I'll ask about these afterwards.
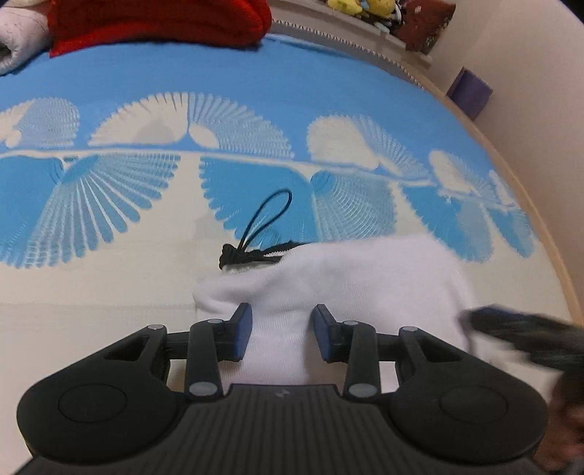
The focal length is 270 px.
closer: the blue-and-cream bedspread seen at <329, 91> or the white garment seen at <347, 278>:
the white garment
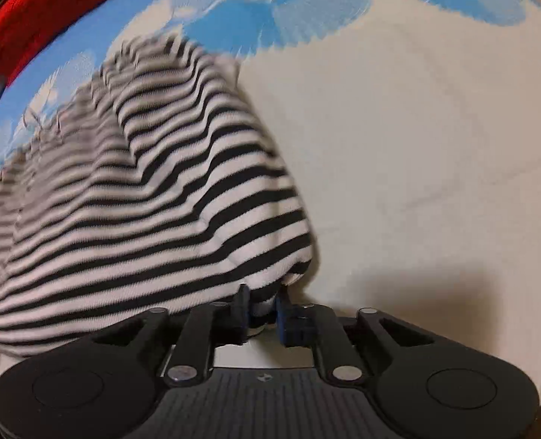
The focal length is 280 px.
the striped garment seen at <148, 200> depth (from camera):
18 centimeters
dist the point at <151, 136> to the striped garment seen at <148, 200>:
5 centimeters
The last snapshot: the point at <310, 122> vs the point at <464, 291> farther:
the point at <310, 122>
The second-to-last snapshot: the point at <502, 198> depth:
57 centimeters
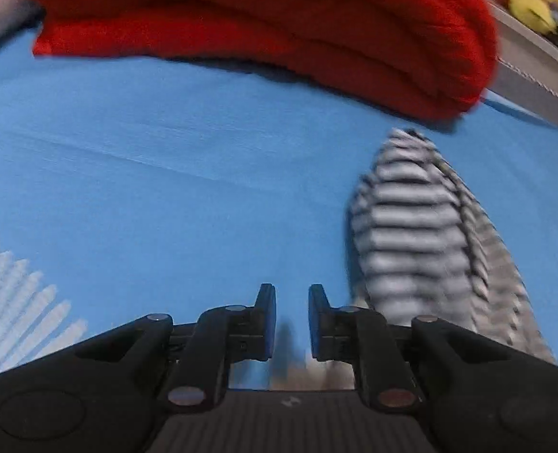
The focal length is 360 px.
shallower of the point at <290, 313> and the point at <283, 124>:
the point at <290, 313>
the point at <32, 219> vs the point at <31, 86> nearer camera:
the point at <32, 219>
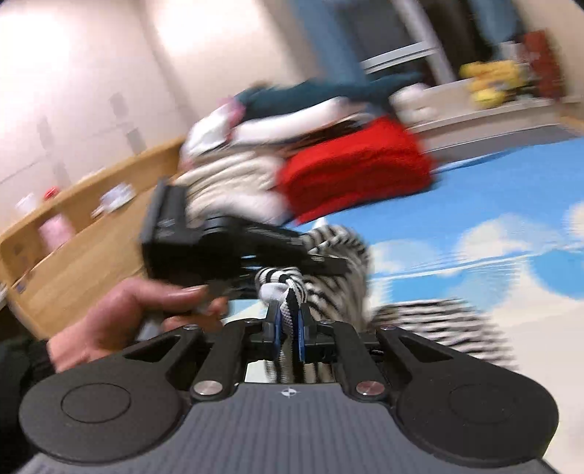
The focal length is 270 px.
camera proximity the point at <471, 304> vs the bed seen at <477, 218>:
the point at <471, 304>
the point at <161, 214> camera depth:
19 centimeters
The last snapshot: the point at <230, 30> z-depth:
127 centimeters
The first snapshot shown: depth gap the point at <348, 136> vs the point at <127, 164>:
16 centimeters
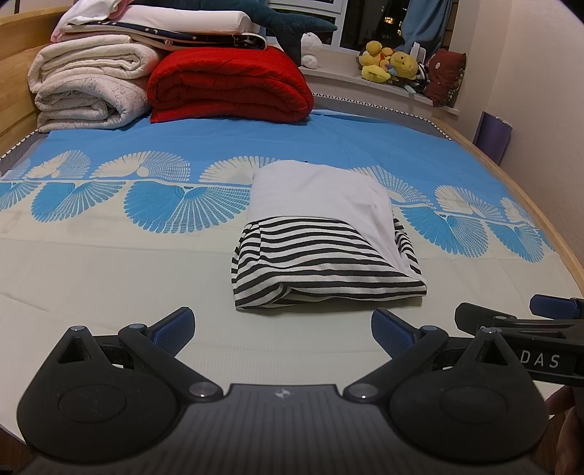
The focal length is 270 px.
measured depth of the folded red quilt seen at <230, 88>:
76 centimeters
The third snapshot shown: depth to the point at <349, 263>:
28 centimeters
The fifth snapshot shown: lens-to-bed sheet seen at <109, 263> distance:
37 centimeters
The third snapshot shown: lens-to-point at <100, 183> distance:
26 centimeters
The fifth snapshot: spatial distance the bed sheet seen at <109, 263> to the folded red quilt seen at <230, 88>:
67 centimeters
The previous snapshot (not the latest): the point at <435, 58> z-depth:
157 centimeters
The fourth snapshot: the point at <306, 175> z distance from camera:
97 centimeters
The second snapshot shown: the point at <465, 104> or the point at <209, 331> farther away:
the point at <465, 104>
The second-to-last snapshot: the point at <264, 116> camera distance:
116 centimeters
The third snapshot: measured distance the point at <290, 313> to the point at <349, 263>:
7 centimeters
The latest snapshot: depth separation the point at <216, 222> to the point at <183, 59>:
21 centimeters
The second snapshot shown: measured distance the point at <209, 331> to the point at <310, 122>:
18 centimeters
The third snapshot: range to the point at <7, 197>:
23 centimeters
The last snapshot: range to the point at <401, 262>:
39 centimeters
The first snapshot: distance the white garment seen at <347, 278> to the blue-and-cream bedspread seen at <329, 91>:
47 centimeters
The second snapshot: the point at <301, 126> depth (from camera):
21 centimeters
